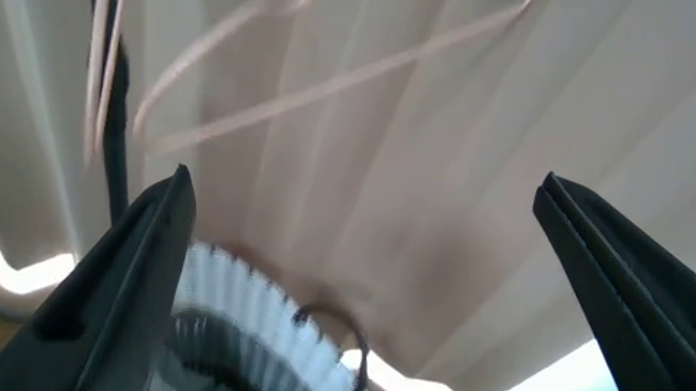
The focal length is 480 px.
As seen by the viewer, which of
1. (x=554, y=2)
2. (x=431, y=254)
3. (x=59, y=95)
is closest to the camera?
(x=554, y=2)

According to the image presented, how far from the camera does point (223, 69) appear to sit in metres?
0.600

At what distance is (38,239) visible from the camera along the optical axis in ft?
2.871

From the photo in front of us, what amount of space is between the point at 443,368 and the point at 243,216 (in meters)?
0.645

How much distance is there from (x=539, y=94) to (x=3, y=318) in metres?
1.023

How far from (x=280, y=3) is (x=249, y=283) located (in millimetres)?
382

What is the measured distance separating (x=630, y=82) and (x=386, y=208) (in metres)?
0.372

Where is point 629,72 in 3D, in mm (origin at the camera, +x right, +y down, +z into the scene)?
(325, -142, 560)

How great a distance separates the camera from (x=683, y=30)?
511 millimetres

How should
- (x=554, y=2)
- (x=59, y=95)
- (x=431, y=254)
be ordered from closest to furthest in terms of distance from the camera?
1. (x=554, y=2)
2. (x=59, y=95)
3. (x=431, y=254)

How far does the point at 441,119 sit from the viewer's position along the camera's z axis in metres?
0.633

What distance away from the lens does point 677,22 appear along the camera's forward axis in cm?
50.8

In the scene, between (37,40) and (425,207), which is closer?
(37,40)

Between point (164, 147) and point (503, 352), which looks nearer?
point (164, 147)

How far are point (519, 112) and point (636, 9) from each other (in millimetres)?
163

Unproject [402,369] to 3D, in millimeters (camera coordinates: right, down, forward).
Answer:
(134, 433, 1167)

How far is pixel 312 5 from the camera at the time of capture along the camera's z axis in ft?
1.742

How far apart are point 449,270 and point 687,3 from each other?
0.545m

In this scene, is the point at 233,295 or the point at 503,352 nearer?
the point at 233,295

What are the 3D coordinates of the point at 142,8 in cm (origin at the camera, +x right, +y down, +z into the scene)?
(-23.4, -21.4, 54.0)

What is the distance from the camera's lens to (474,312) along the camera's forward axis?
98.8 centimetres

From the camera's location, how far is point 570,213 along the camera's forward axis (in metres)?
0.190

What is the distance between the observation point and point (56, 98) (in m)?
0.668
